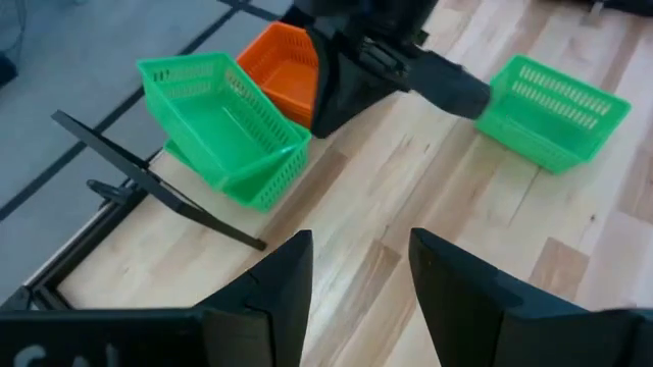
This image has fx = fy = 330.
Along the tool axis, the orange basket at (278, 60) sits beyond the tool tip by 430 mm.
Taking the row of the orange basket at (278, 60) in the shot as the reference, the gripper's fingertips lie below it.
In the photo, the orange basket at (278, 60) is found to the left of the gripper.
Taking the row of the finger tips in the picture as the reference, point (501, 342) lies below it.
